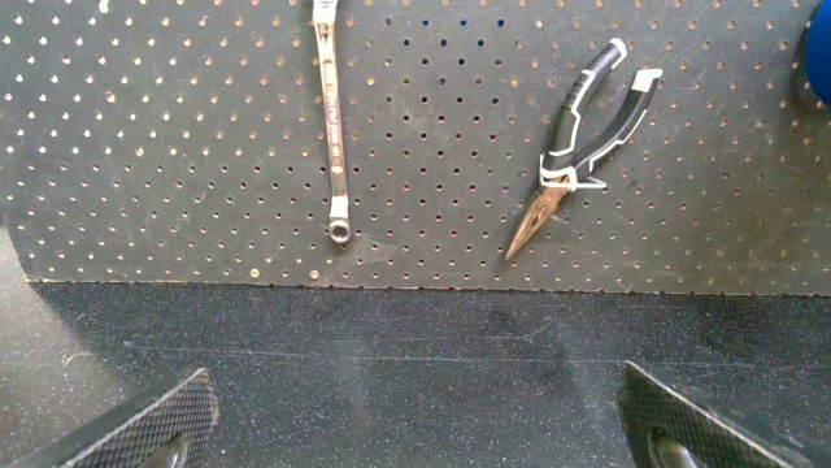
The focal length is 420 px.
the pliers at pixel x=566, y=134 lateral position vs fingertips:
9.9 centimetres right.
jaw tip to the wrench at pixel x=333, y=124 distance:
24.5 centimetres.
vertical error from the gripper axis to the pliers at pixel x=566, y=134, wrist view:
0.5 centimetres up.
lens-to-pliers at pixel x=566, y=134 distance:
29.9 centimetres.
